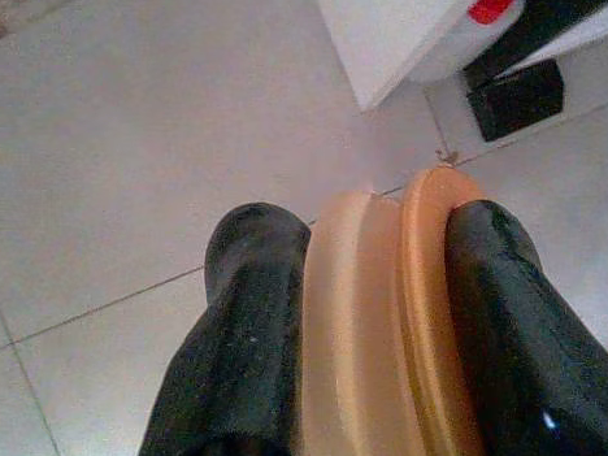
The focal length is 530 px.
For this image, is the surface at column 380, row 437 less than 5 centimeters away from the camera? (yes/no) -> No
how far away is the surface at column 503, row 121 from the surface at column 525, row 331
Round it. -> 61 centimeters
Depth estimate for the surface at column 140, row 338, please. Round it. -> 67 centimeters
Is the surface at column 92, row 268 more in the foreground than the surface at column 525, row 331? (yes/no) -> No
How far away from the viewer does the surface at column 66, row 338 sit? Round it. -> 67 centimeters
